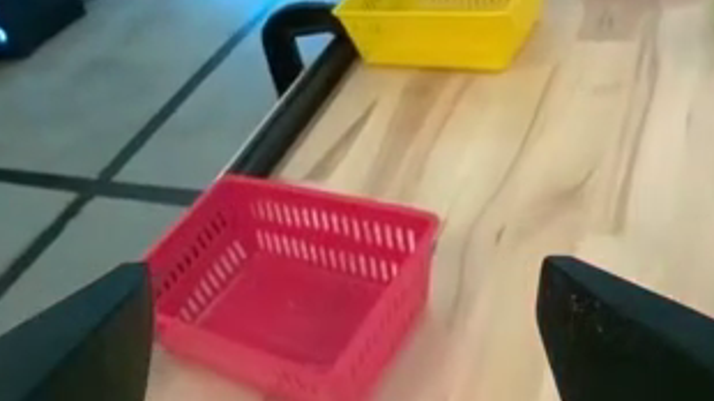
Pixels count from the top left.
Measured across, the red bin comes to 15 centimeters.
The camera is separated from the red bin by 45 centimeters.
